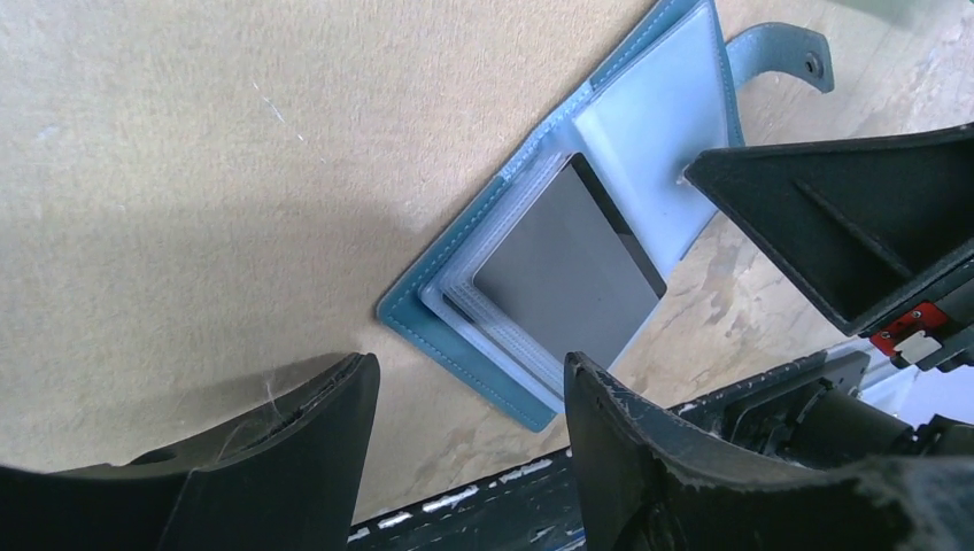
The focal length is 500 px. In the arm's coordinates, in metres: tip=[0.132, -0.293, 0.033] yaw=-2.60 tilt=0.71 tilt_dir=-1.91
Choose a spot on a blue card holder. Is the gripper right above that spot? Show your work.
Blue card holder: at (775, 46)
Spot straight below the gripper: (438, 337)
Error right in the image ≈ 0.153 m
Error up in the image ≈ 0.092 m
Image right, in the arm's axes = (cos(yaw), sin(yaw)) = (cos(-2.60), sin(-2.60)) = (-0.857, -0.516)
Image up, in the arm's axes = (-sin(yaw), cos(yaw)) = (0.516, -0.857)
Move = error right × image right + error up × image up = 0.153 × (-0.857, -0.516) + 0.092 × (0.516, -0.857) = (-0.084, -0.158) m
New position = tip + move = (0.132, -0.293) + (-0.084, -0.158) = (0.048, -0.451) m
Distance to move = √((-0.084)² + (-0.158)²) = 0.179 m
Lined up (within 0.02 m)? 0.179 ≥ 0.02, so no
